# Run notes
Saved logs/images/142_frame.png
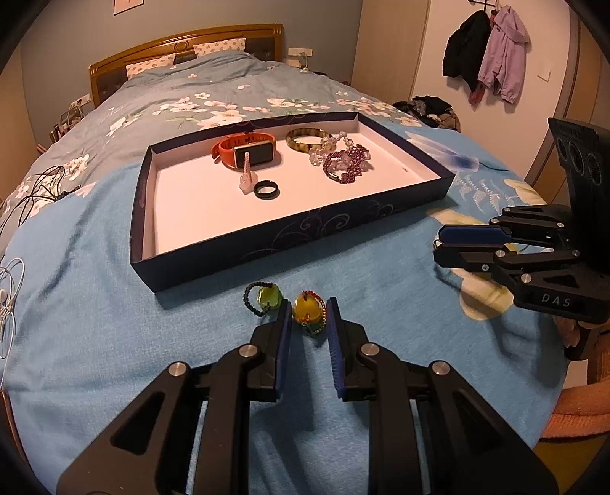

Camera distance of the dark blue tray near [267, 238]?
5.8 inches
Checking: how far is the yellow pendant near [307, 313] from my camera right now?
4.7 inches
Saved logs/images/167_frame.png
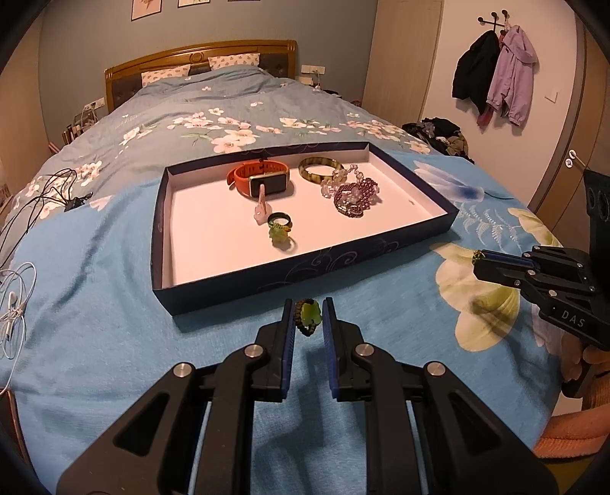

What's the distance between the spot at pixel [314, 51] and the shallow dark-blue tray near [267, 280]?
98.6 inches
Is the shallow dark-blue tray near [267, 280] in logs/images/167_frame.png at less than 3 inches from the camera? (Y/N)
N
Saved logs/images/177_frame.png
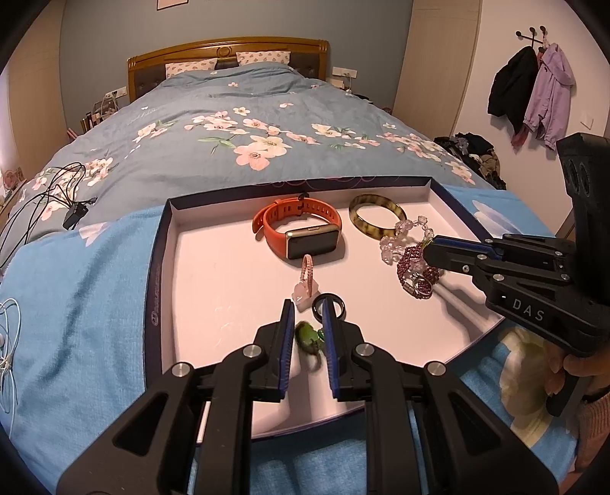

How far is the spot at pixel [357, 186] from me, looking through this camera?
9.3 inches
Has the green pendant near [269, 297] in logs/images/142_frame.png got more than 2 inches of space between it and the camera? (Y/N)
Y
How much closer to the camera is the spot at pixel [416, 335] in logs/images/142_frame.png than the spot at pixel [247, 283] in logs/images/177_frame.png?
1.4 inches
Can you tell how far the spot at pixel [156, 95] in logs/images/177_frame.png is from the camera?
40.8 inches
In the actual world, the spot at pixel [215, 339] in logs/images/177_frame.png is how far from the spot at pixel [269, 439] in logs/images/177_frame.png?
2.9 inches
